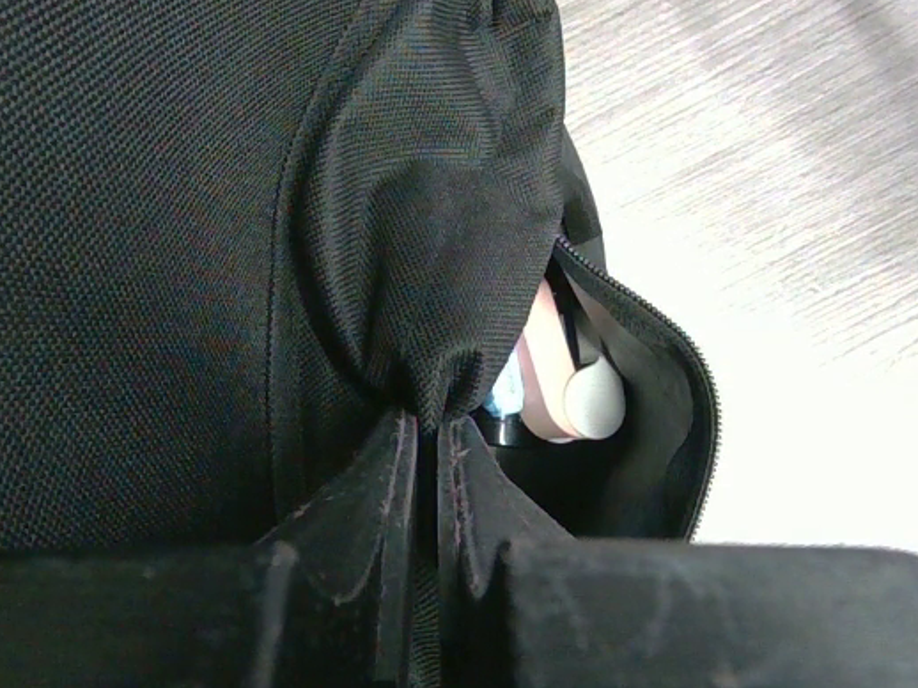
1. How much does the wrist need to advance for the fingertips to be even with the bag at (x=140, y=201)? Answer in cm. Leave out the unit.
1.0
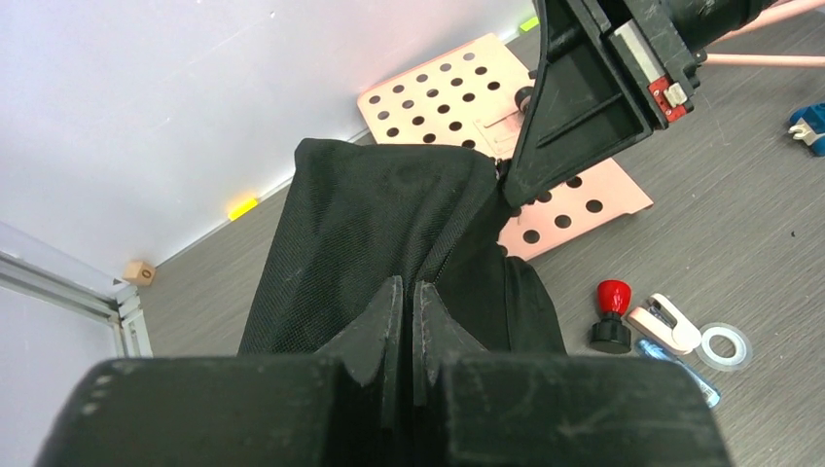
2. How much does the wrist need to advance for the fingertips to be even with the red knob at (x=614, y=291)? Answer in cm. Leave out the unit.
16.7
